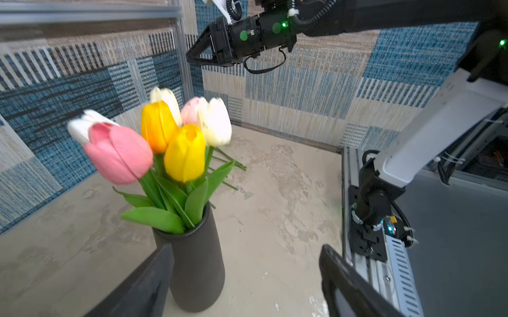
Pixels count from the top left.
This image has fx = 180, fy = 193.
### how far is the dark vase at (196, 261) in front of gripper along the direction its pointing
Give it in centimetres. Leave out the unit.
8.3

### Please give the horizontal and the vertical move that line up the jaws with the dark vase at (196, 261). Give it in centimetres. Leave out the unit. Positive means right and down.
-5.8, 12.7

